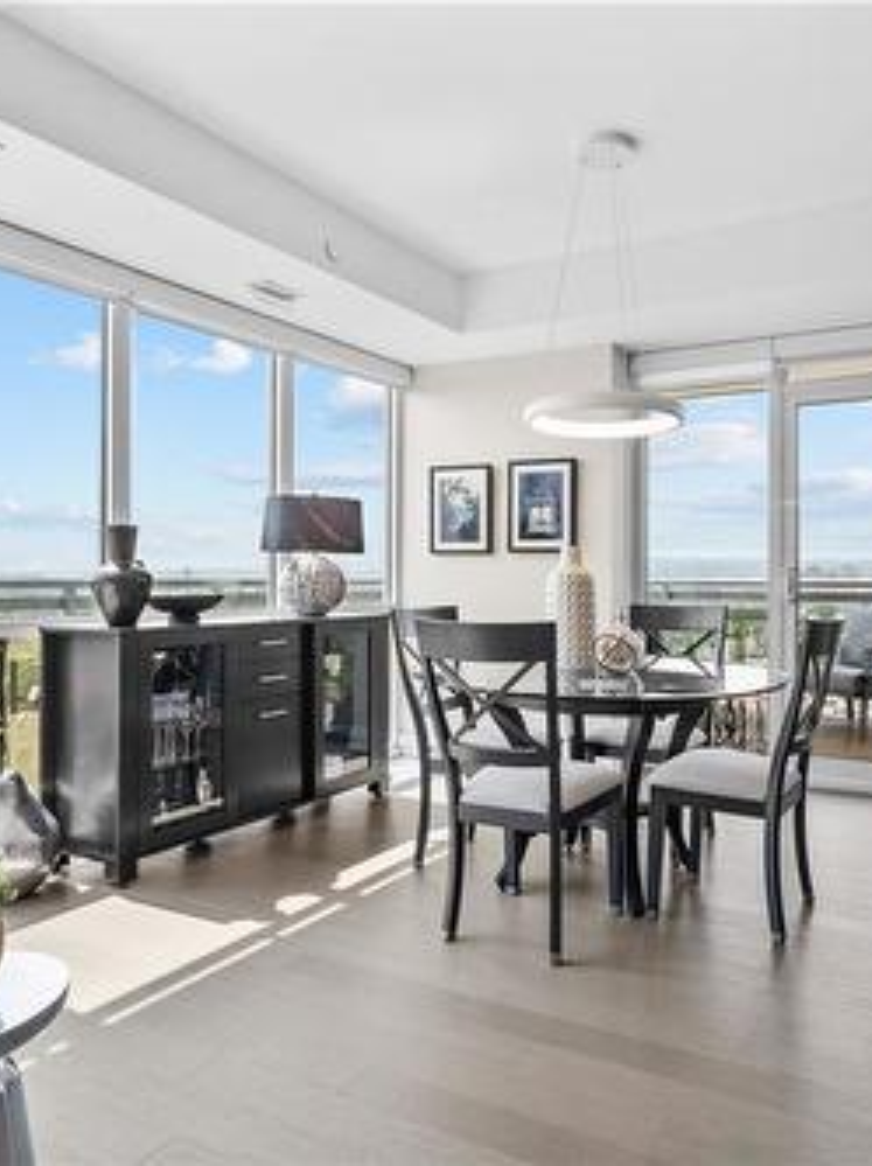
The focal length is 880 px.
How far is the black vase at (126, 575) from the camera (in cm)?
332.0
